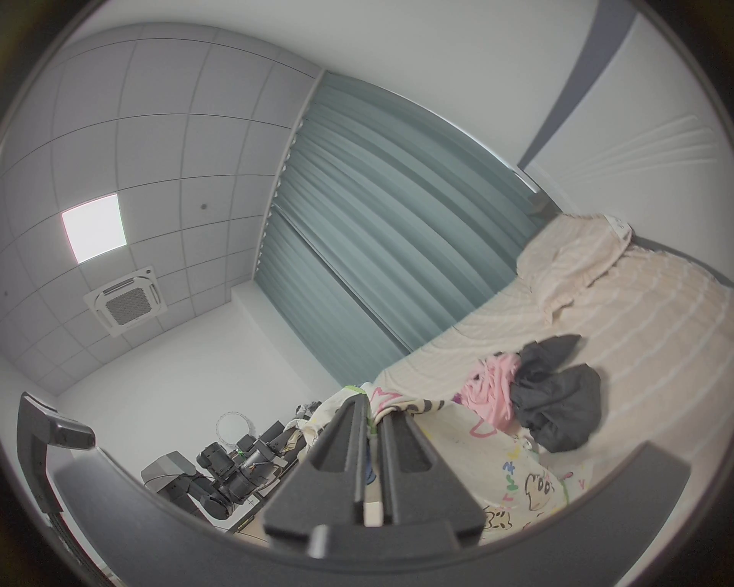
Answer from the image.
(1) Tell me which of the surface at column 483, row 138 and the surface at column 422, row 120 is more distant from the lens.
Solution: surface at column 422, row 120
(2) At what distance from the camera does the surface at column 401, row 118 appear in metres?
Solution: 1.2
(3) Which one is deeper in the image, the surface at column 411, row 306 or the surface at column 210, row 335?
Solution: surface at column 210, row 335
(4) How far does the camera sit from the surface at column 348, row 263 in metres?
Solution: 2.0
